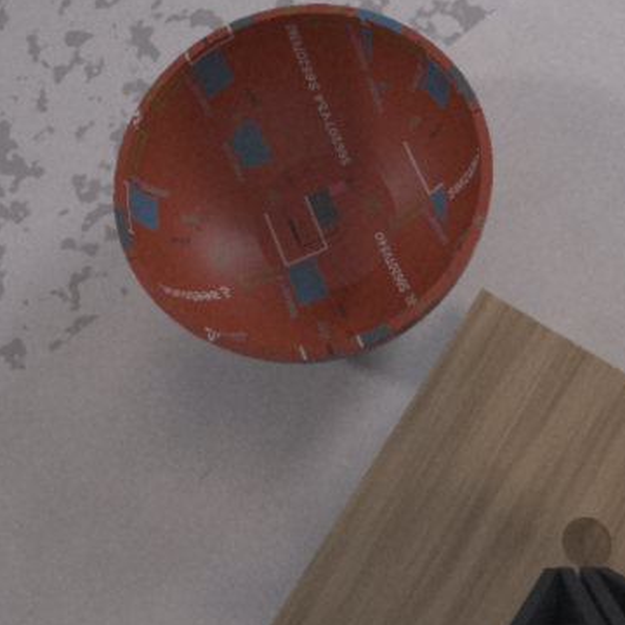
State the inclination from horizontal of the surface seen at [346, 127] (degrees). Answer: 35°.
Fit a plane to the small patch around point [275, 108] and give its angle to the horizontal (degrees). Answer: 45°.
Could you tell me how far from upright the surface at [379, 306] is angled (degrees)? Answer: 47°.
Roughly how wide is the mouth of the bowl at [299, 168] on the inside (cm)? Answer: 11 centimetres.
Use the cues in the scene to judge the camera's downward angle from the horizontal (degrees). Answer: 73°.
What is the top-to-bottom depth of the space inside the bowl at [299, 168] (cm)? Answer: 5 centimetres.
